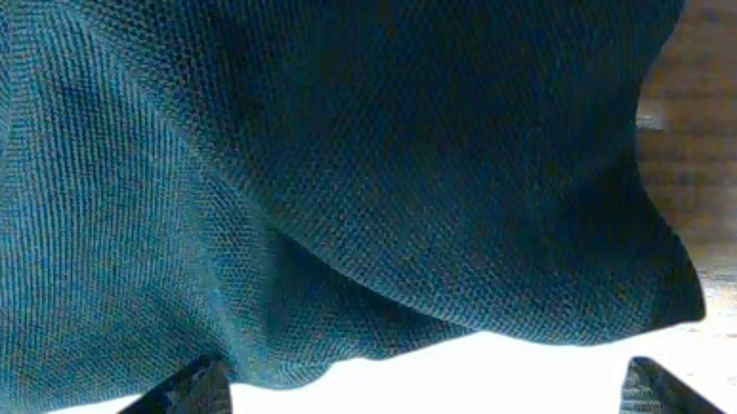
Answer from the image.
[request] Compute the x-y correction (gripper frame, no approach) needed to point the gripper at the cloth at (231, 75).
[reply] 2.5 centimetres left / 5.0 centimetres up
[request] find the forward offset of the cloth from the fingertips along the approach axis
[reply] 0.8 centimetres
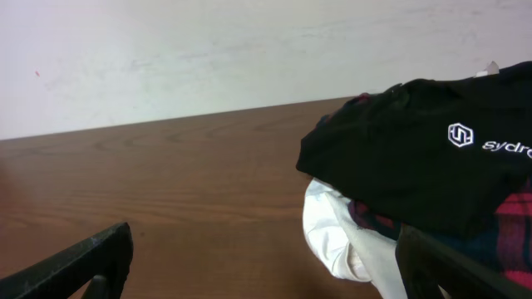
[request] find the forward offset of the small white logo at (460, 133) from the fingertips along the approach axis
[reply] 15.6 centimetres
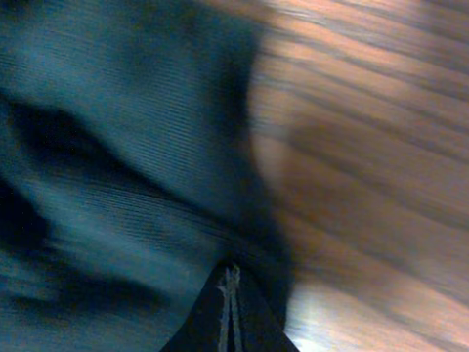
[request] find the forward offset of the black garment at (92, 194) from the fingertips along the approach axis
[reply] 2.3 centimetres
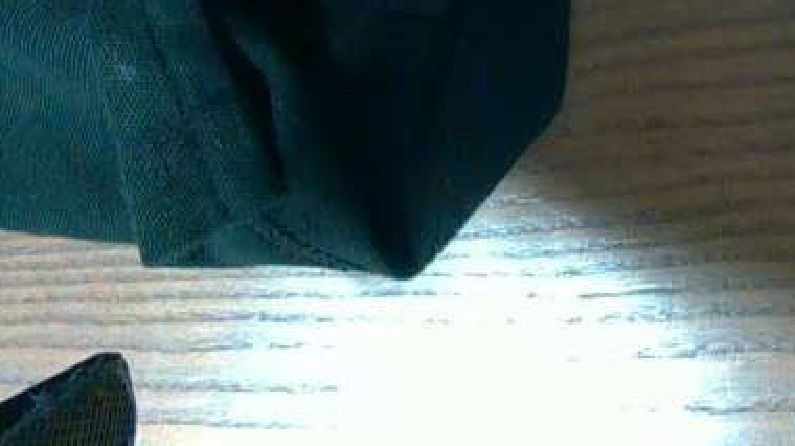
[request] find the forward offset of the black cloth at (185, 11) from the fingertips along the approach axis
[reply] 3.7 centimetres
